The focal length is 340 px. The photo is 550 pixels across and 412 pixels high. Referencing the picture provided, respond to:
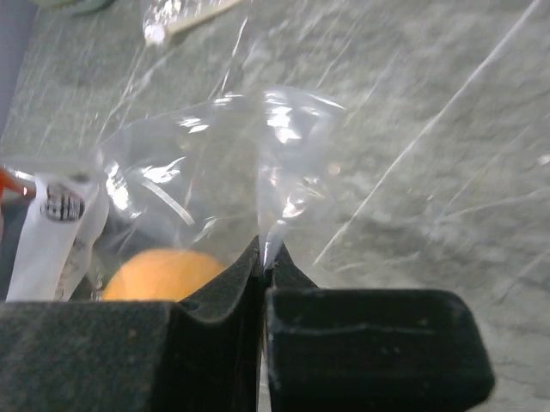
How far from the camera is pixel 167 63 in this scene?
0.311 m

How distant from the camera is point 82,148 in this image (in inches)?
15.17

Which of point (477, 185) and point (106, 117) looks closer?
point (477, 185)

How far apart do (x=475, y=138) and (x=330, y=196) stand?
0.256 feet

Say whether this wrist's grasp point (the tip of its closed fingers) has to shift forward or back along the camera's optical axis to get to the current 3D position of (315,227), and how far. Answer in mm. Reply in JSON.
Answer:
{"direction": "forward", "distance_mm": 49}

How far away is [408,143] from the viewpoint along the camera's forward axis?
0.175 m

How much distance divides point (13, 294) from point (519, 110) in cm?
27.1

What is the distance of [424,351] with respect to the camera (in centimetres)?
3.1

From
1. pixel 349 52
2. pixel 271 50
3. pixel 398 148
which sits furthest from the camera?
pixel 271 50

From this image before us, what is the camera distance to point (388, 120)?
0.183m

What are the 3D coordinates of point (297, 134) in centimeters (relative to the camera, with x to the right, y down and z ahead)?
(1.0, -4.4, 21.5)

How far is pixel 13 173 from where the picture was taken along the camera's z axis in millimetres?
193

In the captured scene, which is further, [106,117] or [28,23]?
[28,23]

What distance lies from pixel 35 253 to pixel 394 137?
0.209 metres

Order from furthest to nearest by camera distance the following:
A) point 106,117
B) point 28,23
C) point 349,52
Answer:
point 28,23 > point 106,117 > point 349,52

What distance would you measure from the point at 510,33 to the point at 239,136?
0.166 m

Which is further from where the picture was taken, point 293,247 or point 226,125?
point 226,125

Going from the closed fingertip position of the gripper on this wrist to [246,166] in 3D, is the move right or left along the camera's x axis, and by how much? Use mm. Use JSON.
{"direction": "left", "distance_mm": 21}

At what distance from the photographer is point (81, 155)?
0.382 m

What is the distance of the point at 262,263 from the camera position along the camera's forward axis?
10.9 centimetres

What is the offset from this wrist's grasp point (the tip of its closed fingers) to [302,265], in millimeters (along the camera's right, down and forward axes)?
(15, 20, 50)

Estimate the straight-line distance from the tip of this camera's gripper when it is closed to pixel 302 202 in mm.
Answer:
59

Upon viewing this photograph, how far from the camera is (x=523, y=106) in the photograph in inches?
5.84

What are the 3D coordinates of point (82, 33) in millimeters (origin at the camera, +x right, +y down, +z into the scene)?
(-258, -221, 432)

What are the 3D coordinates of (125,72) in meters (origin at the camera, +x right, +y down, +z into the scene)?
(-0.164, -0.138, 0.352)

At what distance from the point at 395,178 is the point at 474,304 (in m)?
0.069
